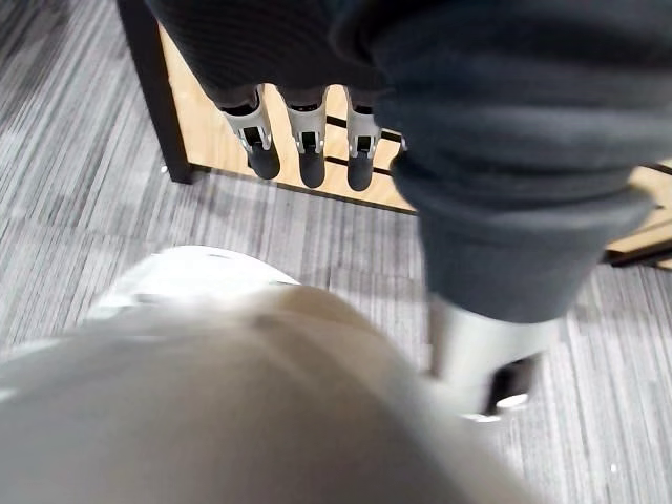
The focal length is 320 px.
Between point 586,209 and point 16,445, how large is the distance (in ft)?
0.547

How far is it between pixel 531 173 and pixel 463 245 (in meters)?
0.023

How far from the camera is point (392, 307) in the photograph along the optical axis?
67.2cm

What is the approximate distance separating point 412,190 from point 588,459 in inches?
34.99

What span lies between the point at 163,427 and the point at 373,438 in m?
0.067

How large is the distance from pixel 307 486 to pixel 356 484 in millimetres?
13

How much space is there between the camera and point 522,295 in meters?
0.083

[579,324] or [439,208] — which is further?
[579,324]

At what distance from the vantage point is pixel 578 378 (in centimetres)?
72.6

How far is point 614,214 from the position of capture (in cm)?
6.5

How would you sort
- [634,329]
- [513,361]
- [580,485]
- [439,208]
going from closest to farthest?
[439,208] < [513,361] < [580,485] < [634,329]

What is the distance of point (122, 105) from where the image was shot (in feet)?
2.193

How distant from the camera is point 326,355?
0.137m

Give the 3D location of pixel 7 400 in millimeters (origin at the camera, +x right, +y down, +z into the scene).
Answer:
(-123, 50, 113)

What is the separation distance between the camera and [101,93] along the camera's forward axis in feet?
2.182

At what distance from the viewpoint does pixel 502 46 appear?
0.045 metres

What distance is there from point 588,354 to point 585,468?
24.4cm

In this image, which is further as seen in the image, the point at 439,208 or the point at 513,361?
the point at 513,361

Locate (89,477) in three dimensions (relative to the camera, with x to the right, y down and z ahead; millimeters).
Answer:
(-71, 60, 87)

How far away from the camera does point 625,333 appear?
801 millimetres

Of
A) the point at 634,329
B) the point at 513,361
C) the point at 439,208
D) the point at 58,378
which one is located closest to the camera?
the point at 439,208

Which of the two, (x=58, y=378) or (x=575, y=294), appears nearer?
(x=575, y=294)

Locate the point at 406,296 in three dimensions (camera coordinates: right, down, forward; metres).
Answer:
(0.135, 0.076, 0.689)
